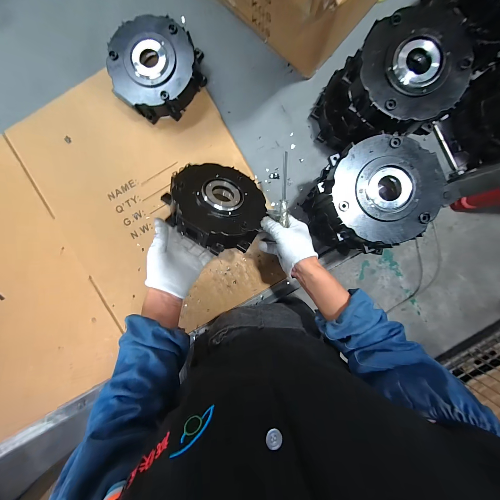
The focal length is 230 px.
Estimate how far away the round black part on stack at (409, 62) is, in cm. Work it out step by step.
Edge pixels: (418, 4), (418, 121)
Real size ~ 18.4 cm
Size in pixels = 121 - 4 = 117 px
Depth = focal length * real size / size in pixels = 230 * 18.4 / 117 = 36.2 cm
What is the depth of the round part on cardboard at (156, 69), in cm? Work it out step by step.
Edge pixels: (153, 15), (153, 124)
Real size ~ 22.3 cm
Size in pixels = 124 - 15 = 109 px
Depth = focal length * real size / size in pixels = 230 * 22.3 / 109 = 47.1 cm
